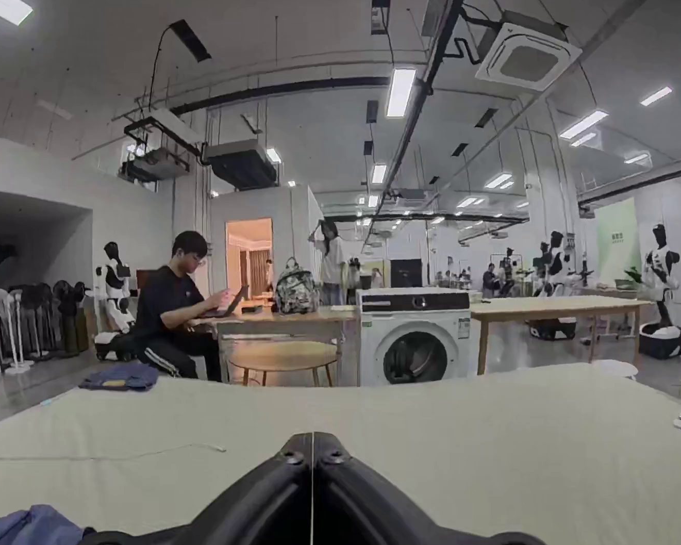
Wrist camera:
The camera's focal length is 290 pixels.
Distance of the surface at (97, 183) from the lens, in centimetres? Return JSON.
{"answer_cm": 384.6}
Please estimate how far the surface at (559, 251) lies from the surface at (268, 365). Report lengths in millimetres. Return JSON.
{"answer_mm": 4283}
